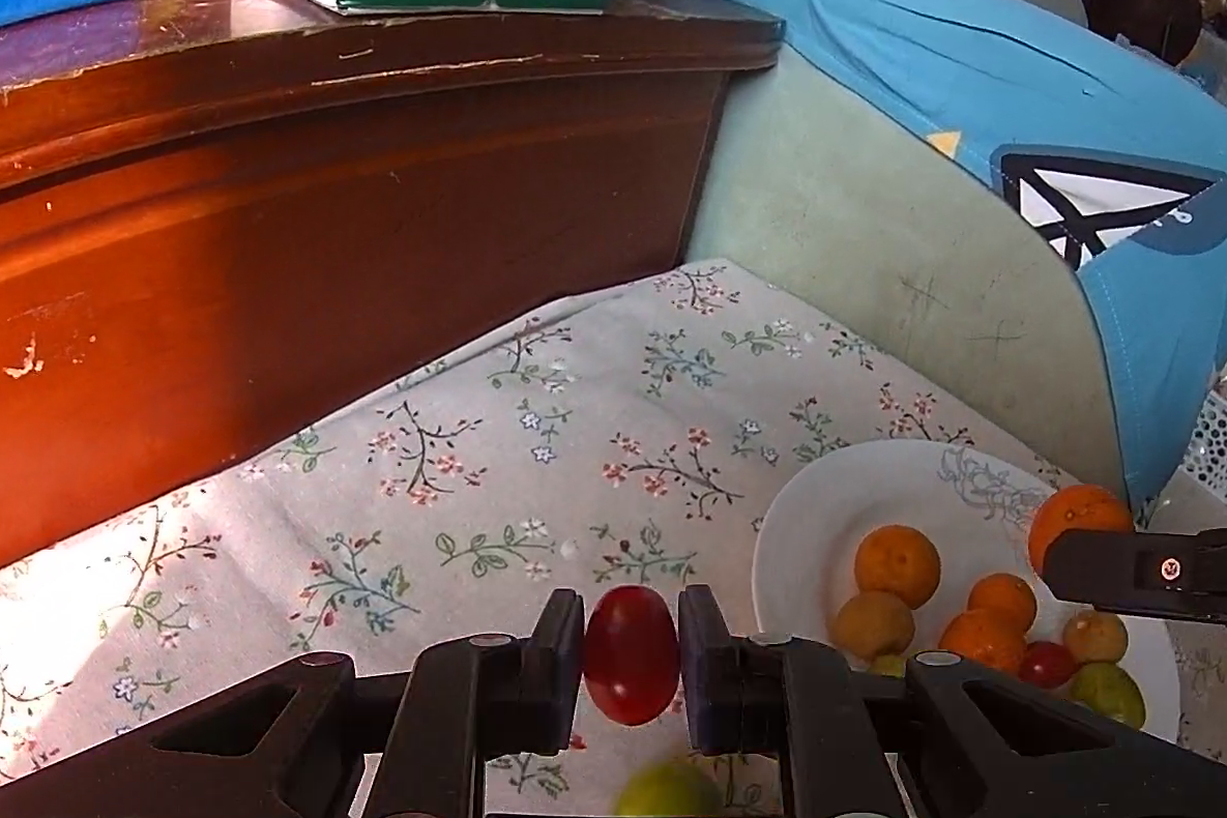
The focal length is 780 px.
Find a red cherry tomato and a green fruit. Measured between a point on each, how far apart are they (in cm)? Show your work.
Red cherry tomato: at (627, 637), depth ~ 14.0 cm
Green fruit: at (1105, 689), depth ~ 24.3 cm
Difference across the image ~ 19.0 cm
Depth difference = 24.3 - 14.0 = 10.3 cm
Distance = sqrt(difference across the image**2 + depth difference**2) = sqrt(19.0**2 + 10.3**2) = 21.6 cm
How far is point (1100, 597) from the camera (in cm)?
16.0
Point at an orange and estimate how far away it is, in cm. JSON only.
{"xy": [898, 562], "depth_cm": 27.7}
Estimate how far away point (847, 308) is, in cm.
43.8
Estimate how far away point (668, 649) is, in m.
0.141
